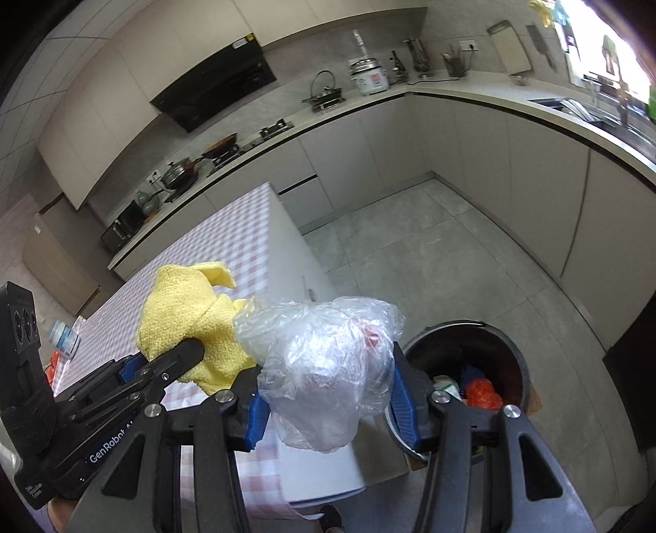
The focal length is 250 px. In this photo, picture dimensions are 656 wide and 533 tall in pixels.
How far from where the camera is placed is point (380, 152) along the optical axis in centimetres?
165.9

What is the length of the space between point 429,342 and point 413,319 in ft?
2.669

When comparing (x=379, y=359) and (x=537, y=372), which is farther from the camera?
(x=537, y=372)

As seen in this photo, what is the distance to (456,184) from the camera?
59.89 inches

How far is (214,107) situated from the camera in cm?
154.4

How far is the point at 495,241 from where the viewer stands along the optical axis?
4.073 ft

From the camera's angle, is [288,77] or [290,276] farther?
[288,77]

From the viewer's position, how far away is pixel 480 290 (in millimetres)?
1114

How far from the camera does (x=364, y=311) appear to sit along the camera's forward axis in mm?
111

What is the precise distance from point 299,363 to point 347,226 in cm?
186.6

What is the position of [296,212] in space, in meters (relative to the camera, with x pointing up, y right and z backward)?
(0.540, -0.261, -1.886)

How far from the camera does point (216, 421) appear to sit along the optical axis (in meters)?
0.061

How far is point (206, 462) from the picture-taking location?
0.148 feet

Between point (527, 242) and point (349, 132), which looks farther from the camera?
point (349, 132)

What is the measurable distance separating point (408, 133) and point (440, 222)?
2.375ft

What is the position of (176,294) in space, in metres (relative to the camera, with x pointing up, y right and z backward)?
(-0.007, -0.099, -0.140)

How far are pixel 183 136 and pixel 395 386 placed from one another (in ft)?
8.068

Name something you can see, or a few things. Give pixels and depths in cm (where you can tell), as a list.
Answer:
- dark round trash bin (472,369): 44.3 cm
- crumpled clear plastic bag (323,360)
- small white bottle (63,338)
